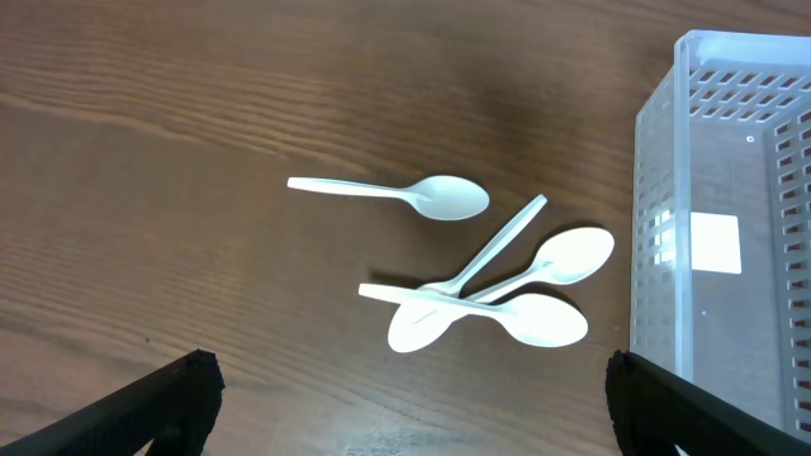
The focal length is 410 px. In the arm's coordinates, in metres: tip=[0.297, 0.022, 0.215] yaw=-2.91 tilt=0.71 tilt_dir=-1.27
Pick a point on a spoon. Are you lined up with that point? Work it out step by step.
Spoon: at (545, 323)
Going straight down, the gripper lands at: (421, 348)
Gap right in the picture ≈ 0.092 m
Gap up in the picture ≈ 0.018 m
Picture right, in the arm's axes = (cos(yaw), sin(yaw)) = (cos(-2.91), sin(-2.91)) = (-0.973, -0.230)
Picture up, in the arm's axes = (-sin(yaw), cos(yaw)) = (0.230, -0.973)
Move = gap right × picture right + gap up × picture up = 0.092 × (-0.973, -0.230) + 0.018 × (0.230, -0.973) = (-0.085, -0.039) m
Goal = tip + move = (0.297, 0.022) + (-0.085, -0.039) = (0.212, -0.017) m
Length of the move = √((-0.085)² + (-0.039)²) = 0.094 m
Lined up (within 0.02 m)? 0.094 ≥ 0.02, so no
